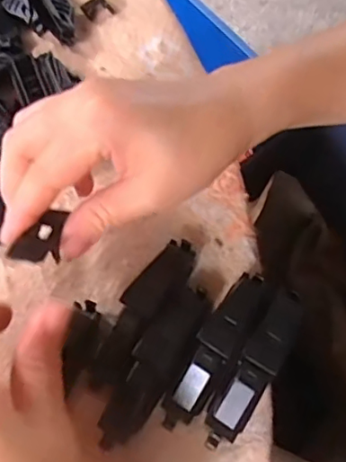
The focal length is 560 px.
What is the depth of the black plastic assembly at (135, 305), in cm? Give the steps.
Edge pixels: (190, 244), (88, 385)
Actual size ≈ 8.7 cm
Size in pixels = √((190 - 88)² + (385 - 244)²) = 174 px
Distance from the camera = focal length × actual size / size in pixels = 560 × 8.7 / 174 = 28.0 cm
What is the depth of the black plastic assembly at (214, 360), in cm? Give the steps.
Edge pixels: (254, 275), (172, 429)
Actual size ≈ 8.4 cm
Size in pixels = √((254 - 172)² + (429 - 275)²) = 174 px
Distance from the camera = focal length × actual size / size in pixels = 560 × 8.4 / 174 = 27.0 cm
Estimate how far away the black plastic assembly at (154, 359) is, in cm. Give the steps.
Edge pixels: (196, 290), (109, 449)
Actual size ≈ 8.6 cm
Size in pixels = √((196 - 109)² + (449 - 290)²) = 181 px
Distance from the camera = focal length × actual size / size in pixels = 560 × 8.6 / 181 = 26.6 cm
